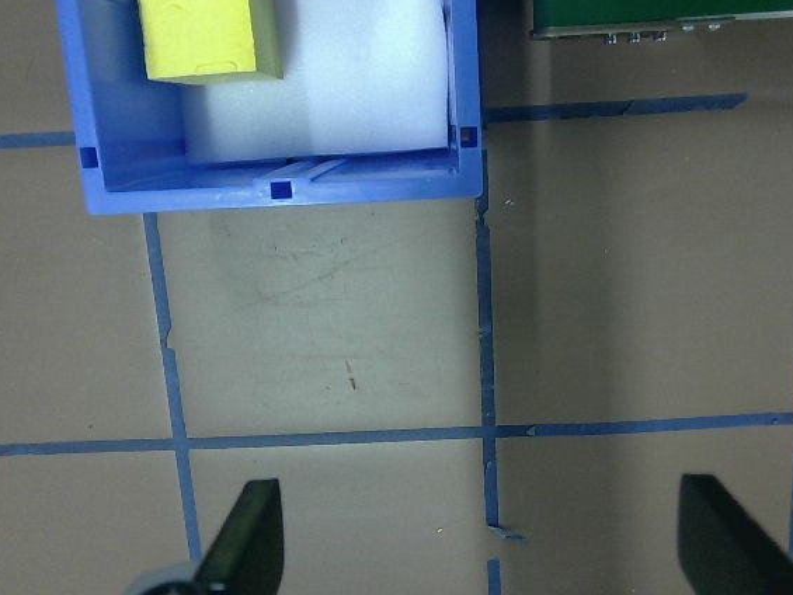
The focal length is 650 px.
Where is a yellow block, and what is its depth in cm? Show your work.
Position in the image: (207, 20)
Endpoints: (142, 28), (274, 17)
Span in the image = sqrt((274 - 142)^2 + (28 - 17)^2) = 132 px
Actual span ≈ 7.7 cm
Distance = focal length * actual span / span in the image = 650 * 7.7 / 132 = 37.9 cm
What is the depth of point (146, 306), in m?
0.487
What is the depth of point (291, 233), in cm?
47.0
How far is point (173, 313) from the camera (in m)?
0.487
